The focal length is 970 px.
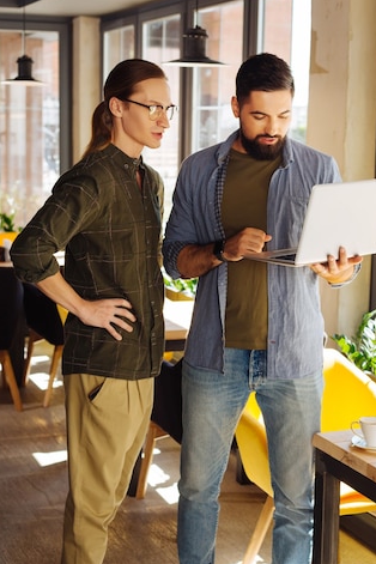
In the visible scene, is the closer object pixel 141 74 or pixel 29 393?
pixel 141 74

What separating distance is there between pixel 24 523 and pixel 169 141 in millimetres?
3862

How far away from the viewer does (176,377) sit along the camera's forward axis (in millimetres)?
3646

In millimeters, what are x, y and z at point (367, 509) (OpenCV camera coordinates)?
(601, 764, 3250)

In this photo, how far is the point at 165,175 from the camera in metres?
7.41

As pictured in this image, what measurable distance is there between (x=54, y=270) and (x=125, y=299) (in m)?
0.22

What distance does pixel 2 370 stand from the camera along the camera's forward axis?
608cm

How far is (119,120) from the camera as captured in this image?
2.79m

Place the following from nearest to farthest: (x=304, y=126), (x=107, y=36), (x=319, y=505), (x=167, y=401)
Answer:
1. (x=319, y=505)
2. (x=167, y=401)
3. (x=304, y=126)
4. (x=107, y=36)

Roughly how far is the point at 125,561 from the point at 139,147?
68.6 inches

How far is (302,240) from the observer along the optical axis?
8.22ft

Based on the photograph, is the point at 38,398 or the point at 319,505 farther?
the point at 38,398

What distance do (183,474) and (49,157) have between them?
6153 mm

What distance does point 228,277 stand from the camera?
294 centimetres

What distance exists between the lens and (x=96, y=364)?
2.77 meters

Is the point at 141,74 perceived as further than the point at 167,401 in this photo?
No

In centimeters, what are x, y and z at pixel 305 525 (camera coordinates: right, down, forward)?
(37, 76, 302)

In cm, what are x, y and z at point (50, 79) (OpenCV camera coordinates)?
(-124, -183, 881)

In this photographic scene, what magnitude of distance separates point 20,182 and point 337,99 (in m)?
4.66

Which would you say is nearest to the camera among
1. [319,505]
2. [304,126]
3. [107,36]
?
[319,505]

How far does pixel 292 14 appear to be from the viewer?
557 centimetres

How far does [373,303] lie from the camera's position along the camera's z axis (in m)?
4.82

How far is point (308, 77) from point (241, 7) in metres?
1.08
